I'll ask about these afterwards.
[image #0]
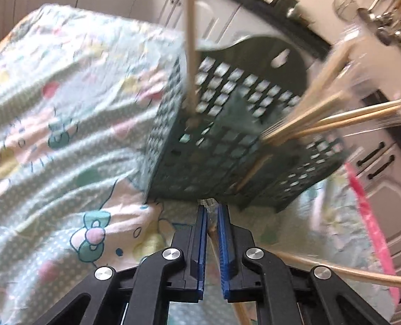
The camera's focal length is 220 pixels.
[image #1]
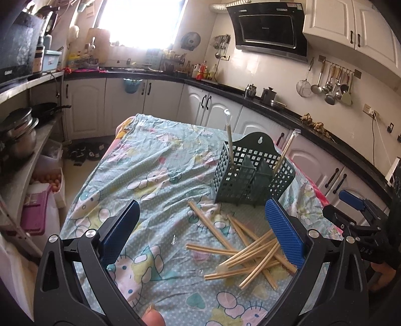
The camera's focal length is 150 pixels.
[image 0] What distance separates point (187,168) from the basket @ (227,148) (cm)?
3.5

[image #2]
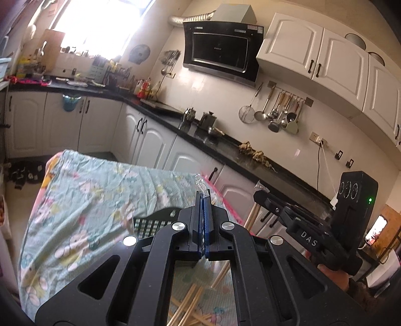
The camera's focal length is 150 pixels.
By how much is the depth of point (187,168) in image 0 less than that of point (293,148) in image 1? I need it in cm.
61.2

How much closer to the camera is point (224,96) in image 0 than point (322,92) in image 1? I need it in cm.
72.5

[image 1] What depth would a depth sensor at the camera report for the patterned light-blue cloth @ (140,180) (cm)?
33.3

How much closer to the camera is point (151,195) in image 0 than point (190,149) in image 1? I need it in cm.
33.0

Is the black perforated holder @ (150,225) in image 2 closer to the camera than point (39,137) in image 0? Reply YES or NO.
NO.

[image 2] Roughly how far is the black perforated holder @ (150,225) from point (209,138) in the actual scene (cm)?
85.3

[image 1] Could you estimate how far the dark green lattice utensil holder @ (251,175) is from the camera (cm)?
30.8

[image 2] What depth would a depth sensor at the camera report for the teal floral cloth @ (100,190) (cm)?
43.6

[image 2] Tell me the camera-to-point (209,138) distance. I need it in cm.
109.2

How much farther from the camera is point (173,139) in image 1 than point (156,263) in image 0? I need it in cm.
47.7

